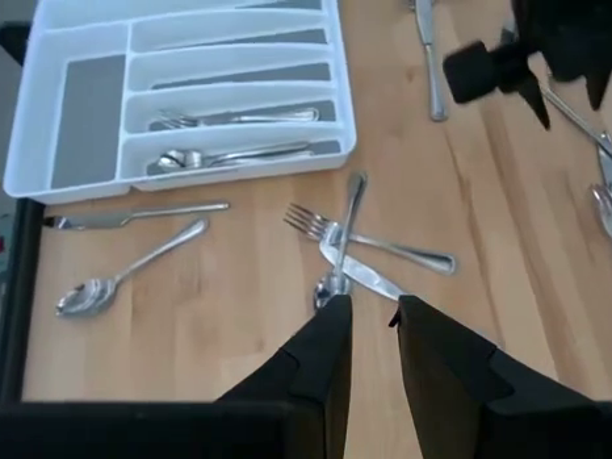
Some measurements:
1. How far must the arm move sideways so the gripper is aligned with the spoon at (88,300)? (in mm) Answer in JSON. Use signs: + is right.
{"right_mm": -276}
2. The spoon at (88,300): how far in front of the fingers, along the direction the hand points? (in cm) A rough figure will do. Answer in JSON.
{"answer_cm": 30}
